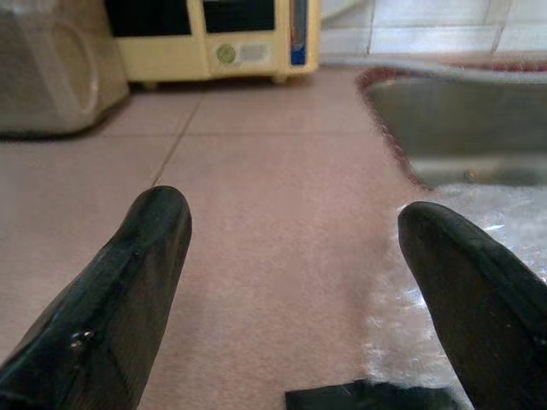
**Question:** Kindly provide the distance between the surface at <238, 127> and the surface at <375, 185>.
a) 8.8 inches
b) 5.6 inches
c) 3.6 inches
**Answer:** b)

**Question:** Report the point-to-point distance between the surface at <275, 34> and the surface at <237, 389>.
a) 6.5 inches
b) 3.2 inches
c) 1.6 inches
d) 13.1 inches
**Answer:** d)

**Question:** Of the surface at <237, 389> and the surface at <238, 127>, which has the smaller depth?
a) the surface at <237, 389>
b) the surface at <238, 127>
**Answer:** a)

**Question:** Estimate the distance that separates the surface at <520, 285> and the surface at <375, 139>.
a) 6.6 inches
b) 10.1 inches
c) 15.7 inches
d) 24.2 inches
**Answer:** b)

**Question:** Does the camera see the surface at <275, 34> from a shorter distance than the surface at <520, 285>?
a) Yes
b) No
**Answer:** b)

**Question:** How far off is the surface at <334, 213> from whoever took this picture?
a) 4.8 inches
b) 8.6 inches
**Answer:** b)

